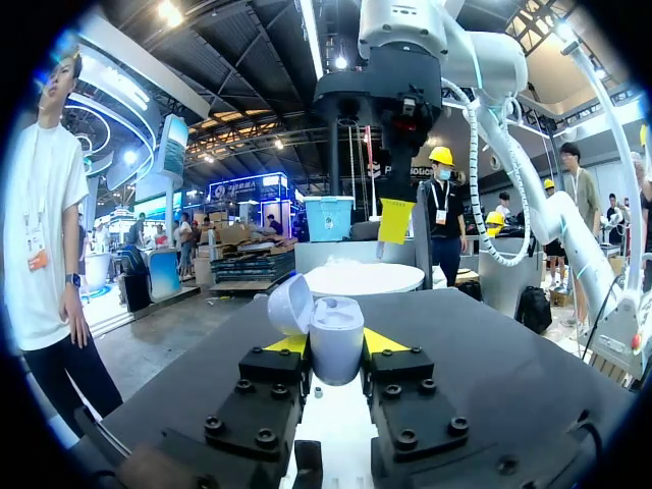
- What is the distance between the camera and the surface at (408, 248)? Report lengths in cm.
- Looks like 138.2 centimetres.
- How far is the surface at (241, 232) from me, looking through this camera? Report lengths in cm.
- About 302.6 centimetres from the camera.
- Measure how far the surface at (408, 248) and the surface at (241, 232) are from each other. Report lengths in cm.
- approx 252.6 centimetres
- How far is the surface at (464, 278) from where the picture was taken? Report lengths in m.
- Depth: 1.931 metres.
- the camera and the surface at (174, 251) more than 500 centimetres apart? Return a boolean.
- false
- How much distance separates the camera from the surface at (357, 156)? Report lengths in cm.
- 527.1 centimetres or so.
